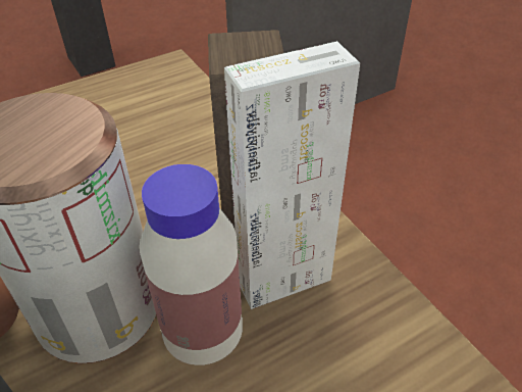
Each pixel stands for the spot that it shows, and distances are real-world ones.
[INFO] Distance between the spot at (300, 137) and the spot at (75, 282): 11.1 centimeters
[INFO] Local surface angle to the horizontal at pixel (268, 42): 0°
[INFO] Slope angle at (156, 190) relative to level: 0°
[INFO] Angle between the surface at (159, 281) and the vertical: 0°
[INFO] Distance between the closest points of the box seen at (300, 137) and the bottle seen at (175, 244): 0.7 centimeters
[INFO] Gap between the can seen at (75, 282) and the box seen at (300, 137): 4.5 centimeters
